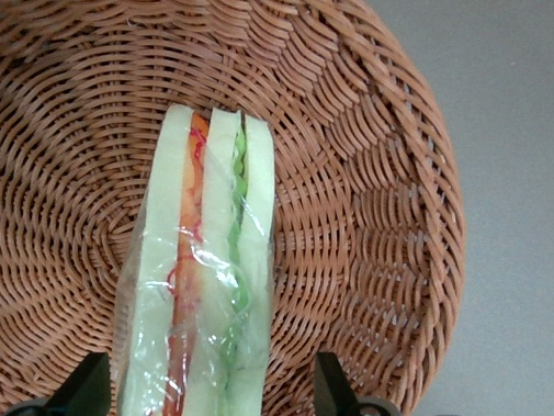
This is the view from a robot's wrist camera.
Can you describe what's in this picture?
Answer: A layered sandwich in clear plastic wrap lies in a round brown woven basket on a plain grey surface, with two dark gripper fingers at the bottom edge.
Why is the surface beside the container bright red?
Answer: It isn't red; the surface beside the container is grey.
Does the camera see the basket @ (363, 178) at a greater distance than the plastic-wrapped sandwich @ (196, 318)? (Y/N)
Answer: Y
